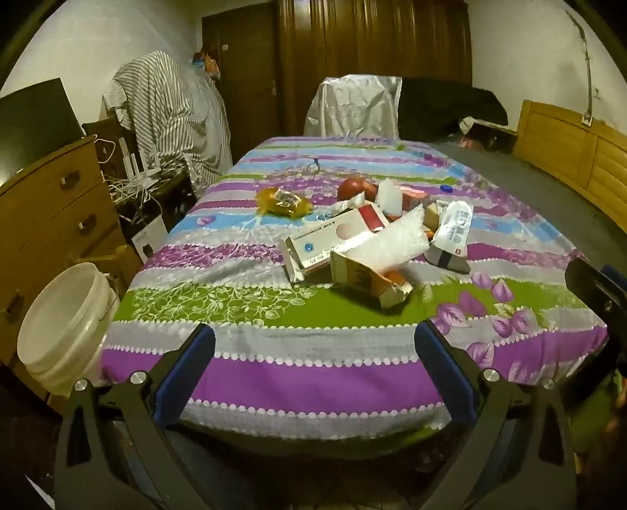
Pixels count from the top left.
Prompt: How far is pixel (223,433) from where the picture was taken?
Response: 16 cm from the camera.

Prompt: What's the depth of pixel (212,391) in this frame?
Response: Maybe 18 cm.

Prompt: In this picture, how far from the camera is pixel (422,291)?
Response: I'd say 26 cm.

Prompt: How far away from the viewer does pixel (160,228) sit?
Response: Its depth is about 101 cm.

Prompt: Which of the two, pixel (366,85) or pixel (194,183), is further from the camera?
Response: My answer is pixel (366,85).

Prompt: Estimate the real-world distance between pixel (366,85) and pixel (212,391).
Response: approx 191 cm

